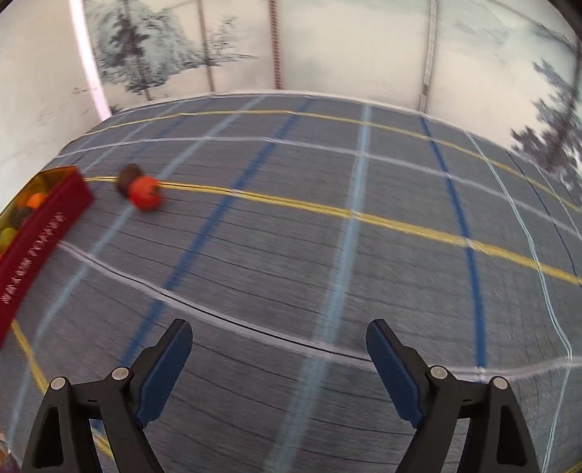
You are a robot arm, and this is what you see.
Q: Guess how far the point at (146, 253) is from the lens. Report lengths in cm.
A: 16.7 cm
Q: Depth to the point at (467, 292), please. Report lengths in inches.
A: 5.4 in
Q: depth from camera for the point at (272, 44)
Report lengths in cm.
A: 66.2 cm
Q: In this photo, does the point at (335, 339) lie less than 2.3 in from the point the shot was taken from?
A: no
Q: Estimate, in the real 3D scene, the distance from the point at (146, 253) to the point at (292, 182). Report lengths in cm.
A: 13.9 cm
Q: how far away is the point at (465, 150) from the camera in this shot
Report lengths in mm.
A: 298 mm
